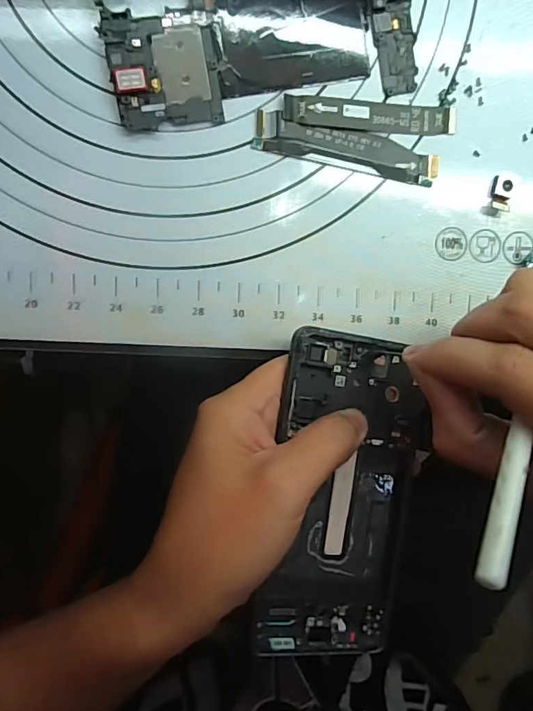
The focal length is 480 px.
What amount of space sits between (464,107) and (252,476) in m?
0.20

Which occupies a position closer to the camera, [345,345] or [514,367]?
[514,367]

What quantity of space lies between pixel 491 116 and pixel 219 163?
13.8cm

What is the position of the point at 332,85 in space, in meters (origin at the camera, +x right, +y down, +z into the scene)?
(0.032, -0.132, 0.232)

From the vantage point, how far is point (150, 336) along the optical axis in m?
0.24

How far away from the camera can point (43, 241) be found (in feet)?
0.76

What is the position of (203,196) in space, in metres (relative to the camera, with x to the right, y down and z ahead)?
(-0.031, -0.078, 0.235)

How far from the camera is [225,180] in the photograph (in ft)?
0.77

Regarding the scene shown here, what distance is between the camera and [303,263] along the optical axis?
0.24 m

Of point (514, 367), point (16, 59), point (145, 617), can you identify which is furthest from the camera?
point (16, 59)

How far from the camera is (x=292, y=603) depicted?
9.00 inches

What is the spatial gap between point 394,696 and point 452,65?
0.37m

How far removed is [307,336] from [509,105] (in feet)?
0.51

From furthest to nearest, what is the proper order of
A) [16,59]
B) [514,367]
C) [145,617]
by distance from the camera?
[16,59], [145,617], [514,367]

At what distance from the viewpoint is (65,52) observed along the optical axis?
0.22 m

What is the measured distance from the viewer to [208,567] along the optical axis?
184 mm

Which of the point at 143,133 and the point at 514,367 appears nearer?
the point at 514,367

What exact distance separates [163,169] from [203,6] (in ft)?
0.25

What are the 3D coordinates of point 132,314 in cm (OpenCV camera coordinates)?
(-6.6, -2.0, 23.6)

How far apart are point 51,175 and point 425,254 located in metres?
0.19

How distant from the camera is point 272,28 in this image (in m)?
0.23

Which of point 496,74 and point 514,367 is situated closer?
point 514,367

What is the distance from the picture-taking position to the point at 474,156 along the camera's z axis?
239mm
